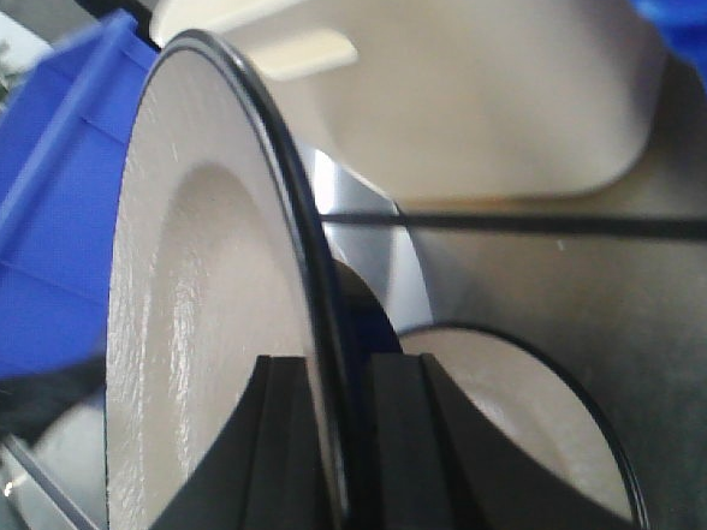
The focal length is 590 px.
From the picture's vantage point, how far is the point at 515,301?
388 mm

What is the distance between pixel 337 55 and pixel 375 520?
0.266 m

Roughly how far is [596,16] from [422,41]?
0.081 meters

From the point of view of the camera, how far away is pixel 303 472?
0.083 m

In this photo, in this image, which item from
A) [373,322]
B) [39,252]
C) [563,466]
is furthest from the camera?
[39,252]

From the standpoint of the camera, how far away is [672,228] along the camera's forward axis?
0.343 metres

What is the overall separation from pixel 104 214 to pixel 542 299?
1.588ft

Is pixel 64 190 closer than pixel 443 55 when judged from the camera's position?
No

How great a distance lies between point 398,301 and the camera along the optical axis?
0.452m

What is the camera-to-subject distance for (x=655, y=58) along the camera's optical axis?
0.334 meters

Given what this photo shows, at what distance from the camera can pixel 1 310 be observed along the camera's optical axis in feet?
1.972

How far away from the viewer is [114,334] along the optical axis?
0.246 m

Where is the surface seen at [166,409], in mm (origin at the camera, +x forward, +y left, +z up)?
(233, 72, -56)

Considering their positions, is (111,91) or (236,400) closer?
(236,400)

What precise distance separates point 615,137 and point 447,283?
14.7cm

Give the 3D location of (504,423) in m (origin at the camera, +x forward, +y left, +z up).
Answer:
(0.312, -0.077, -0.081)

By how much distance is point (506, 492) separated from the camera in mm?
75

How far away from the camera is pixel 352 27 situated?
283 mm

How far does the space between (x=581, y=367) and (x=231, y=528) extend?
311 mm

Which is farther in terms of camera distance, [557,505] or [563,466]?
[563,466]

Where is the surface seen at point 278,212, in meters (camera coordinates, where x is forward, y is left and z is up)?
(0.106, 0.013, 0.009)

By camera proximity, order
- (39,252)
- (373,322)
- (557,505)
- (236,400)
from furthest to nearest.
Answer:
(39,252) > (236,400) > (373,322) > (557,505)

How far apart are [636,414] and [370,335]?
25.1cm
